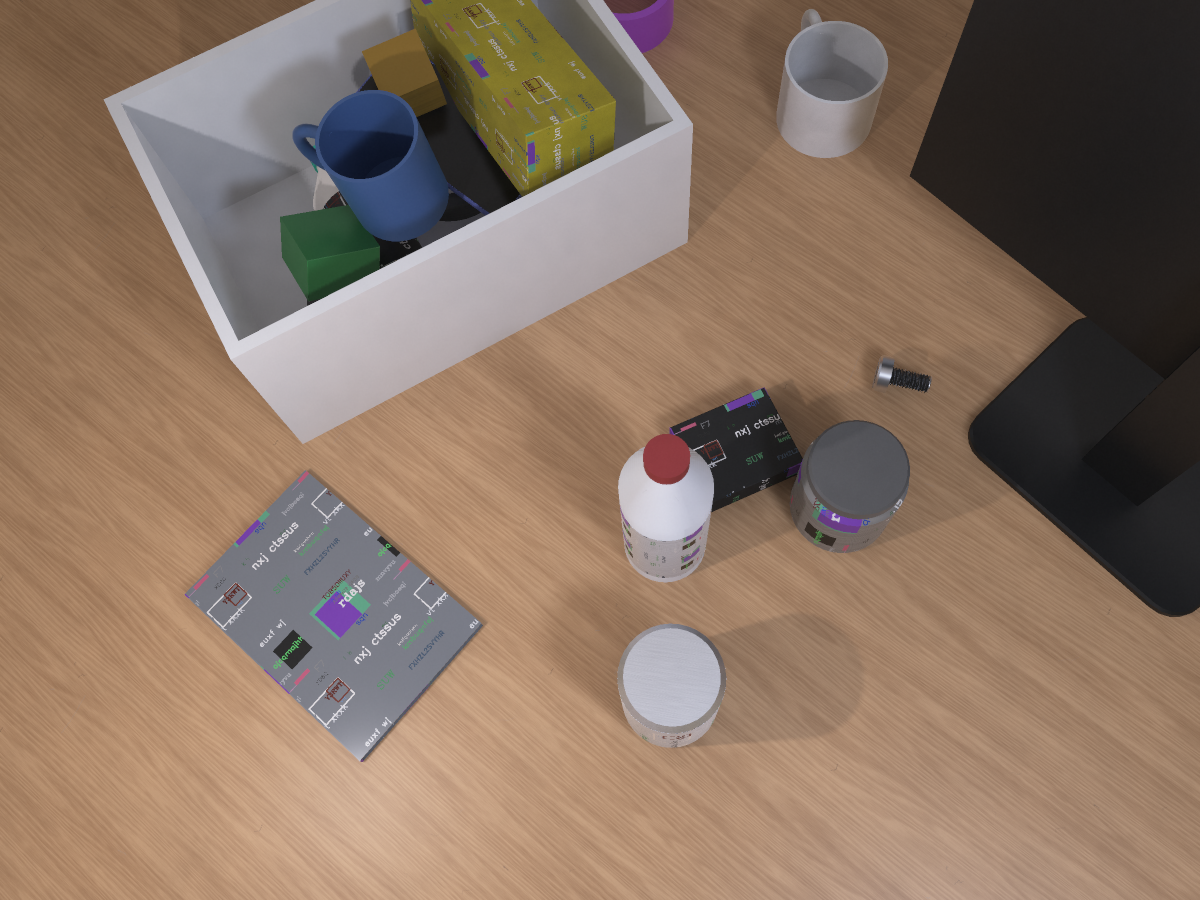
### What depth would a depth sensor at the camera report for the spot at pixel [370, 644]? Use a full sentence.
The spot at pixel [370, 644] is at a depth of 87.1 centimetres.

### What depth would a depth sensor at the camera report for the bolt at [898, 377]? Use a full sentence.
The bolt at [898, 377] is at a depth of 91.5 centimetres.

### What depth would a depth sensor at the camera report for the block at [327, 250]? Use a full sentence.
The block at [327, 250] is at a depth of 86.1 centimetres.

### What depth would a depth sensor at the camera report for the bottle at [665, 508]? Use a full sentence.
The bottle at [665, 508] is at a depth of 73.5 centimetres.

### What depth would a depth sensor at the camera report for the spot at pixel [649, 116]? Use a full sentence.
The spot at pixel [649, 116] is at a depth of 88.1 centimetres.

